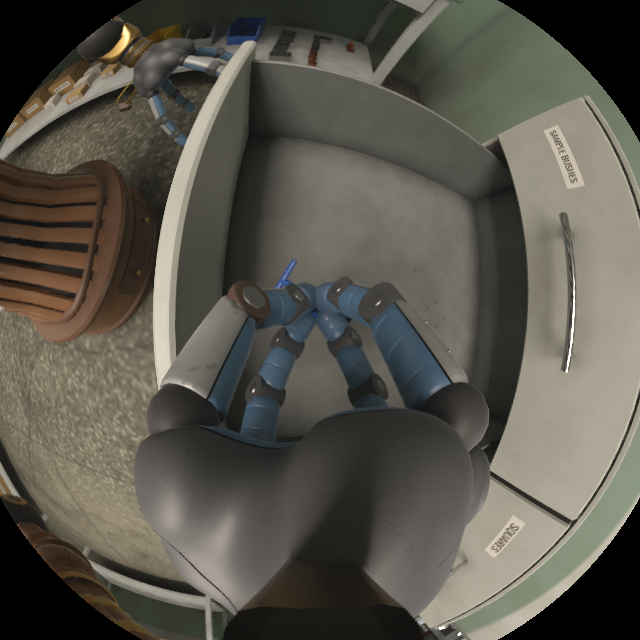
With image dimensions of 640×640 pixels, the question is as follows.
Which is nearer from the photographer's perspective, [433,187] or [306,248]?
[306,248]

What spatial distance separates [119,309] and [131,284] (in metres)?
0.098

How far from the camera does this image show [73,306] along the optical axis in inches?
12.50

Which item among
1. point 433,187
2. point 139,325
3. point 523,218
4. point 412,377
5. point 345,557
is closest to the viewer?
point 345,557

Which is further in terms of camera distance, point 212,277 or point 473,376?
point 473,376

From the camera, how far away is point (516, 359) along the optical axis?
0.298 metres

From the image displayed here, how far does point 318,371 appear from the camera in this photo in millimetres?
311

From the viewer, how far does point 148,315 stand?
63.9cm

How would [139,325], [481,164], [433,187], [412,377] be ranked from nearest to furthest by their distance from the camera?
[412,377]
[481,164]
[433,187]
[139,325]

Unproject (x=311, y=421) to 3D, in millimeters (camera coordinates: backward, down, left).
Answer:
(-314, 156, 13)

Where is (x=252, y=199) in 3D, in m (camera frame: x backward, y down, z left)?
(-0.267, -0.168, 0.094)

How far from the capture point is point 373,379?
0.142 m

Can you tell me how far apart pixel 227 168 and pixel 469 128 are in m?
1.318

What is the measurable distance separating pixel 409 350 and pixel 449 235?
412 millimetres

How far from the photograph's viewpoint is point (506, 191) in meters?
0.287

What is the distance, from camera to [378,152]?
0.962ft

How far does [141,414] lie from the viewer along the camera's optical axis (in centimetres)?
64.1

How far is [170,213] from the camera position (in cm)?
10.2

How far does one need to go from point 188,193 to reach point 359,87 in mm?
246

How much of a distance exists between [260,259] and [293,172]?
146 mm

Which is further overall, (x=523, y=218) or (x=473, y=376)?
(x=473, y=376)

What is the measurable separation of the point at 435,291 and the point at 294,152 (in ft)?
1.103

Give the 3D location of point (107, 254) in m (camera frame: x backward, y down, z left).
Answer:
(-0.360, -0.168, 0.545)
